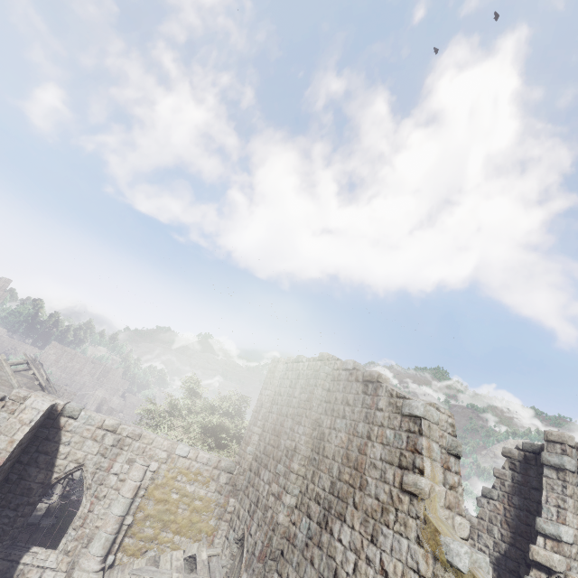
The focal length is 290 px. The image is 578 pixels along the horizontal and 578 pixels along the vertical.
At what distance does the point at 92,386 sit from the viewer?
7669cm

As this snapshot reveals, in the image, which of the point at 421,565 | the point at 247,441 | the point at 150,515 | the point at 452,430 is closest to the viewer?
the point at 421,565

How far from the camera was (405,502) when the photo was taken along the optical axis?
24.3ft

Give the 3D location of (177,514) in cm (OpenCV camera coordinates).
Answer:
(-510, 1030, 1321)

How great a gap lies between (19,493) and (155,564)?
6.10 m

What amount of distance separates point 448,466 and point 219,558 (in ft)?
36.0

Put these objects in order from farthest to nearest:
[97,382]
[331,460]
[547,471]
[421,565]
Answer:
[97,382], [547,471], [331,460], [421,565]

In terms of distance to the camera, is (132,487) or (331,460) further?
(132,487)

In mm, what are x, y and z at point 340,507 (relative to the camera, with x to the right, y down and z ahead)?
(1588, 6786, 8992)

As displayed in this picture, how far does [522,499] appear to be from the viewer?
12.7 m

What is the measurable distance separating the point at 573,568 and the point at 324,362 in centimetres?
1095

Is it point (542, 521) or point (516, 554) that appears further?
point (516, 554)

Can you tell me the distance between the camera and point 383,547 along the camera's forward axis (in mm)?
7309

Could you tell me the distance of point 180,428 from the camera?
19078 mm

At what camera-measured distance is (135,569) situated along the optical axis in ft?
38.1

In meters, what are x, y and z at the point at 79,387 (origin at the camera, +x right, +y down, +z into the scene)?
(-54.31, 25.58, 74.75)

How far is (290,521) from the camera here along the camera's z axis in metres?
10.4

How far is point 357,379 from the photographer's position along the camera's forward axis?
37.0 feet

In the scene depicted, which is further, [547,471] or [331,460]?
[547,471]

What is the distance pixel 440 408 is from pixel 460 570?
3.80 meters

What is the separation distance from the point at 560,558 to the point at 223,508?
1324cm

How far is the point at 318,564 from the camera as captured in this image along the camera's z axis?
860 centimetres

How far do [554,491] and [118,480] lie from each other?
692 inches
